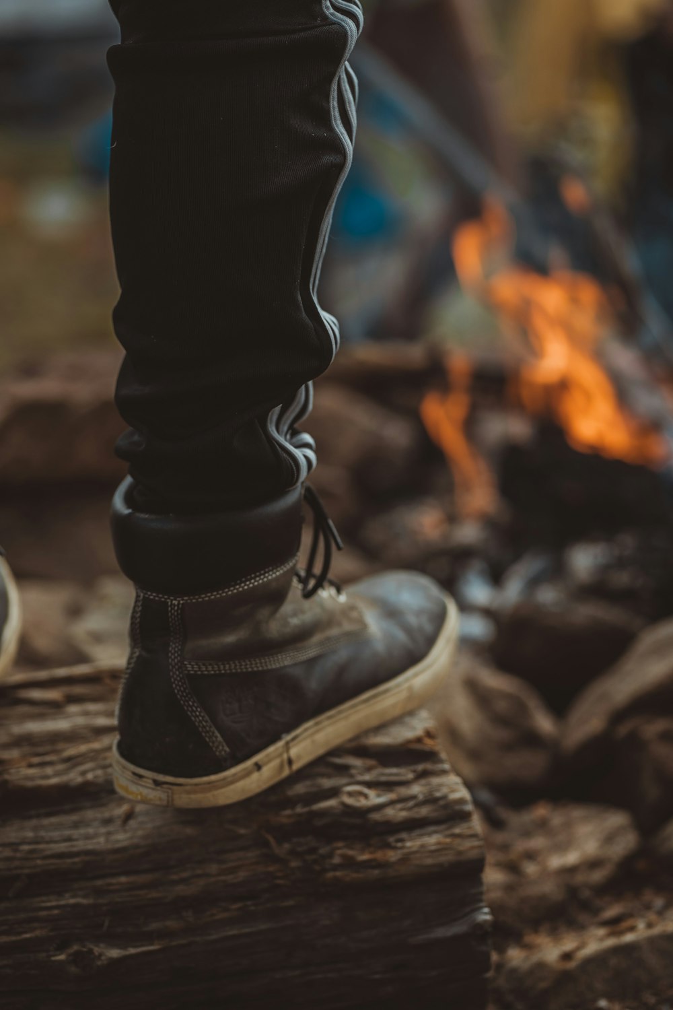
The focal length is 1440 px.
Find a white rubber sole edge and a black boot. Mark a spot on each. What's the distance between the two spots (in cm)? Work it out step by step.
White rubber sole edge: at (297, 738), depth ≈ 109.3 cm
Black boot: at (258, 650), depth ≈ 107.7 cm
Gap in the image plane ≈ 7.4 cm
Depth gap = 109.3 − 107.7 = 1.6 cm
Total distance = √(gap in the image plane² + depth gap²) = √(7.4² + 1.6²) = 7.6 cm
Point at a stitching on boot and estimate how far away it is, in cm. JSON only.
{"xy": [278, 658], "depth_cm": 109.0}
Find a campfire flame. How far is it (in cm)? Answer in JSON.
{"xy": [551, 351], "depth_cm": 213.8}
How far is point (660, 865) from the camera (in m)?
1.271
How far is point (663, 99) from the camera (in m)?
2.502
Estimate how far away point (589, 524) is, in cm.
193.3
